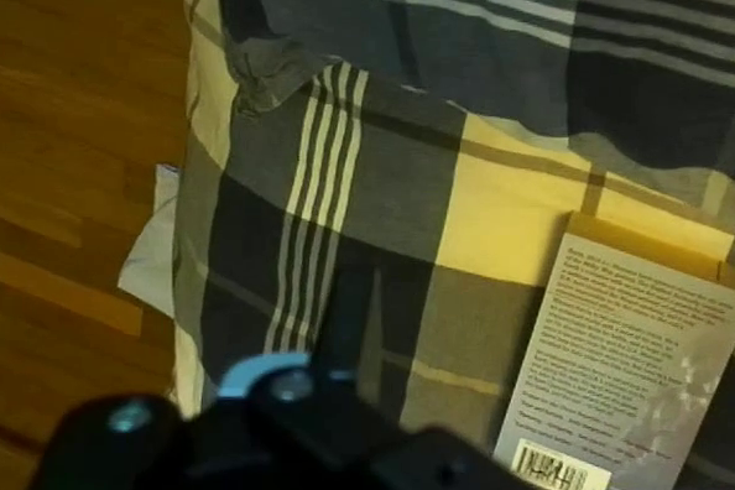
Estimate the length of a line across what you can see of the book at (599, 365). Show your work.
Real size ≈ 10.6 cm
Edges: (528, 341), (710, 403)
Size in the image = √((710 - 528)² + (403 - 341)²) = 192 px
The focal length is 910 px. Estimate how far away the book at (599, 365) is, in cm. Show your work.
Depth = focal length × real size / size in the image = 910 × 10.6 / 192 = 50.2 cm
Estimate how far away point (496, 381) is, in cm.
56.0
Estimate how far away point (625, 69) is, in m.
0.36
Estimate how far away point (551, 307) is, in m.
0.52
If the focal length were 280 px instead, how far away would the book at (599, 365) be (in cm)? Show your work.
Depth = focal length × real size / size in the image = 280 × 10.6 / 192 = 15.5 cm
